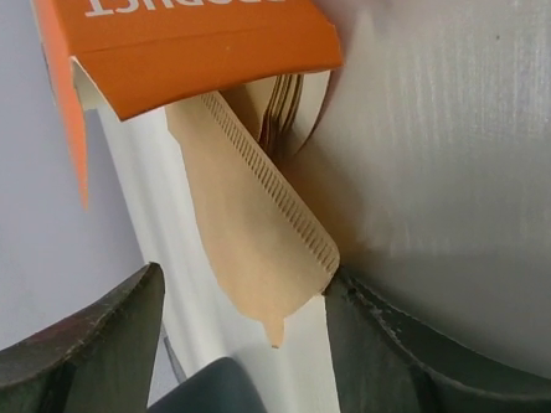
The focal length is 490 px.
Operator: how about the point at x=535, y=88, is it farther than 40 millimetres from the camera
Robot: Yes
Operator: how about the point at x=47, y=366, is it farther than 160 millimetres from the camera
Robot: No
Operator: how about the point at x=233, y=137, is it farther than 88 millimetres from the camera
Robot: Yes
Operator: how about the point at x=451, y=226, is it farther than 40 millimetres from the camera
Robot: Yes
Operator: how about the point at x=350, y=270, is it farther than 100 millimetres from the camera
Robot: Yes
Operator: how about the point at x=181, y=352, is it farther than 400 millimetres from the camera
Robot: Yes
